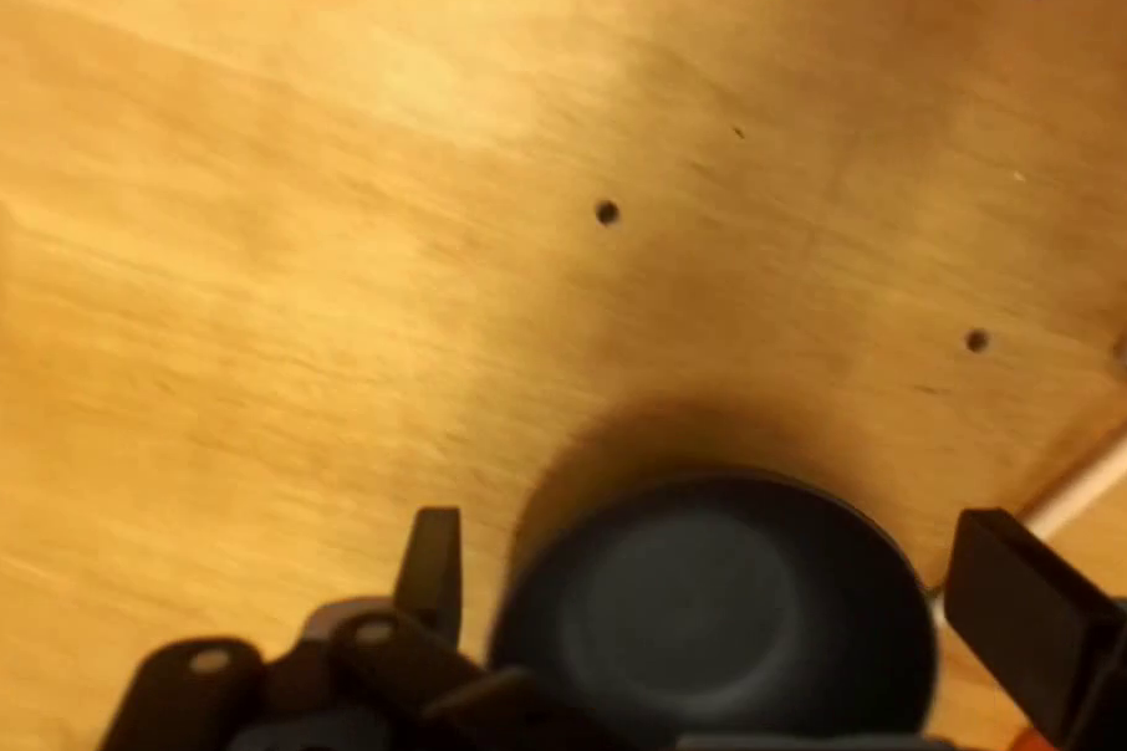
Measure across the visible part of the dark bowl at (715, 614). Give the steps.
Physical size ~ 16.6 cm
Edge pixels: (498, 620), (922, 596)
Size in pixels = sqrt((922 - 498)**2 + (620 - 596)**2) = 425 px
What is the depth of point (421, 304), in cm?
37.3
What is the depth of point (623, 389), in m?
0.381
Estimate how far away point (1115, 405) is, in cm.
37.6
